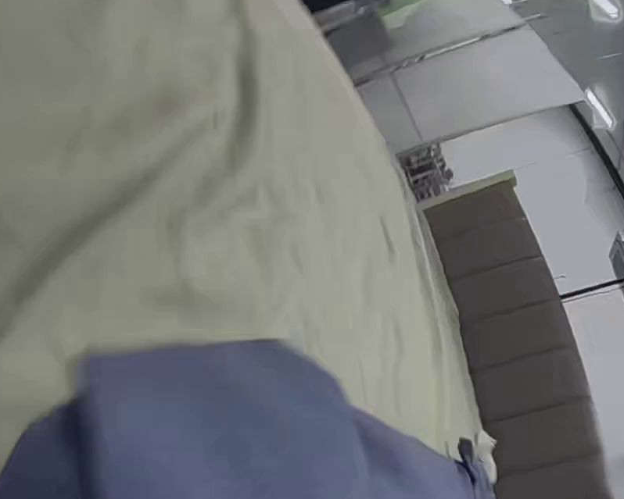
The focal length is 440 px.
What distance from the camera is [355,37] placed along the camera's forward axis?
4231mm

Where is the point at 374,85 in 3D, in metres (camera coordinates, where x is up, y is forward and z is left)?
(1.450, 3.769, -0.546)

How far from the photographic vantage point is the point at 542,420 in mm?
1114

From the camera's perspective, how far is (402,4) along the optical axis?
3559 millimetres

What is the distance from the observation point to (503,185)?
5.128 ft

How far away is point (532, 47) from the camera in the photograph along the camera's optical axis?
3152 mm

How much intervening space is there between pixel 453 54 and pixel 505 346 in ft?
9.904

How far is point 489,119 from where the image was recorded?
2.984 m

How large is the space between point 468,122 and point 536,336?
2.213 meters

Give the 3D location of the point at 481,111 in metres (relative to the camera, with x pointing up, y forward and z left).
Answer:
(1.055, 3.061, -1.204)

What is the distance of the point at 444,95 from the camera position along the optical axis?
3.315 metres

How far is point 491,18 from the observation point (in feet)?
11.455

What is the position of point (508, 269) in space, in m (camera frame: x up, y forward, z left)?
(-0.035, 1.394, -0.646)

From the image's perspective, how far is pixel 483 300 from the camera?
1.381m
